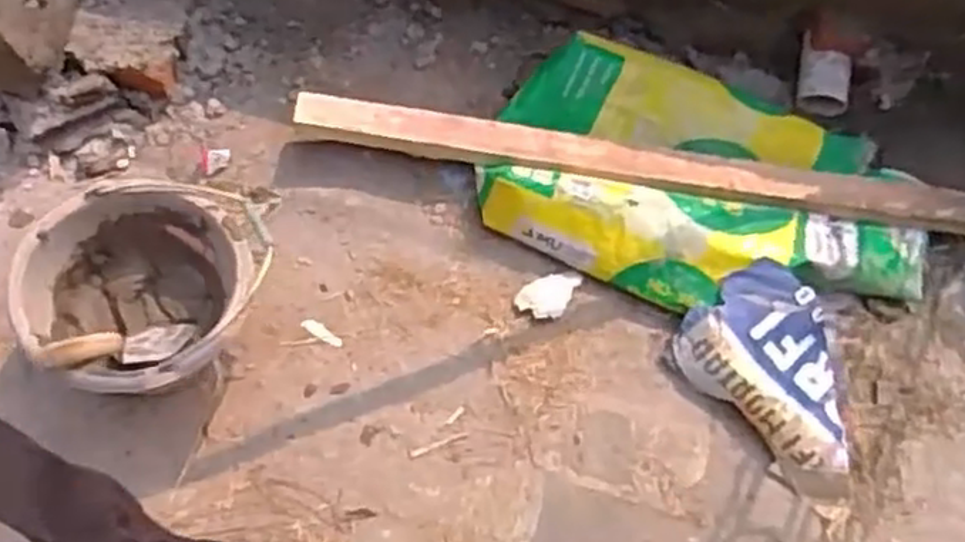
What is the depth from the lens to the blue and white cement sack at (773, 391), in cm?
129.4
